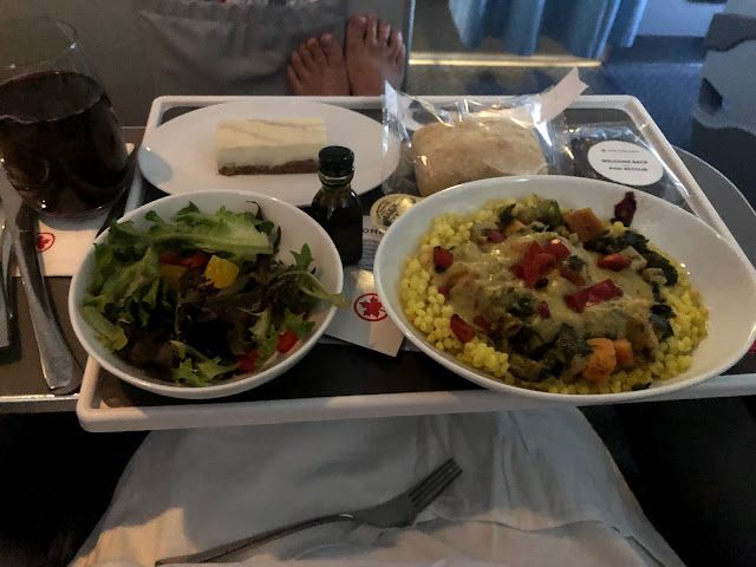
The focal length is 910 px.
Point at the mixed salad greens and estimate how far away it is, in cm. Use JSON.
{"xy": [200, 295], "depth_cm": 46.0}
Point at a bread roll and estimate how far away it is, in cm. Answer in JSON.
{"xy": [474, 152], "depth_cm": 56.7}
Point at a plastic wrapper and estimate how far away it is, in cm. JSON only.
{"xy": [475, 137], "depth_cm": 57.4}
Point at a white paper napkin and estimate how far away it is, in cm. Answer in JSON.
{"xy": [67, 241], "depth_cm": 53.6}
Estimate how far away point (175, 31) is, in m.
0.78
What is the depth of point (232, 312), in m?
0.46
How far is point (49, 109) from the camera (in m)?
0.51
